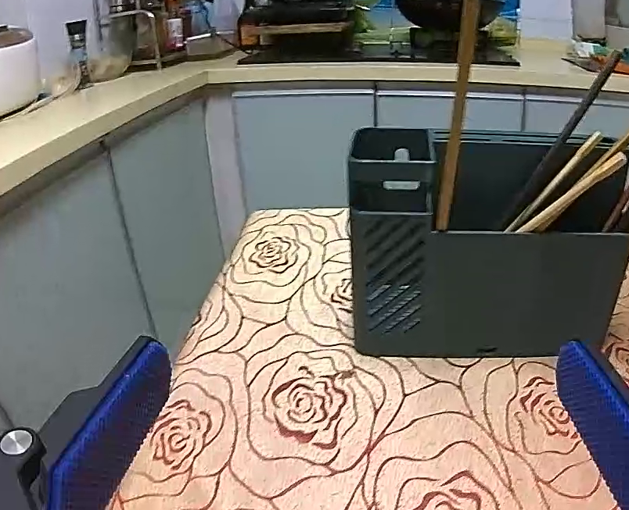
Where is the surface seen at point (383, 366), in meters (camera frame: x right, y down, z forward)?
(0.052, 0.087, 0.366)

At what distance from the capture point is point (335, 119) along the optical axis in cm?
115.1

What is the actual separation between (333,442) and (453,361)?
11.8 cm

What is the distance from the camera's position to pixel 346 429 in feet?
1.028

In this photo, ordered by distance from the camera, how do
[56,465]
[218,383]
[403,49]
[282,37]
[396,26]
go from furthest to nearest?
[396,26] → [282,37] → [403,49] → [218,383] → [56,465]

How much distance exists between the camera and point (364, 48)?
1266 mm

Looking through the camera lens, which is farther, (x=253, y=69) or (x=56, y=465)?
(x=253, y=69)

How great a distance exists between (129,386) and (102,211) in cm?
79.5

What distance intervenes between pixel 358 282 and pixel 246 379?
0.380 ft

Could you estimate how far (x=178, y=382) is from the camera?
361 mm

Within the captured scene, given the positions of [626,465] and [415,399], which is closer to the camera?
[626,465]

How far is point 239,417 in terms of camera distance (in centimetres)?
32.8

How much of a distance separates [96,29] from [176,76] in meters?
0.402

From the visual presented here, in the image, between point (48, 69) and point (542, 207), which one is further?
point (48, 69)

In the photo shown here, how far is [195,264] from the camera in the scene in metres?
1.220

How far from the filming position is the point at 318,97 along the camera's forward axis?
1131 mm

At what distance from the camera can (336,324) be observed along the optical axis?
415 mm

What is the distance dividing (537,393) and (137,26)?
136.2cm

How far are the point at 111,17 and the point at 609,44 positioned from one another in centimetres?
158.0

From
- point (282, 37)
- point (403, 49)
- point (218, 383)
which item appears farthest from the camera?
point (282, 37)

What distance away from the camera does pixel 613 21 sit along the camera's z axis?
3.992ft

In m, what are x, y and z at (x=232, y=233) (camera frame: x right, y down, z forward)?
(-0.237, -0.059, 1.382)

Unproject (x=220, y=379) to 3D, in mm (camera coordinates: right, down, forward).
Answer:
(-74, 98, 364)
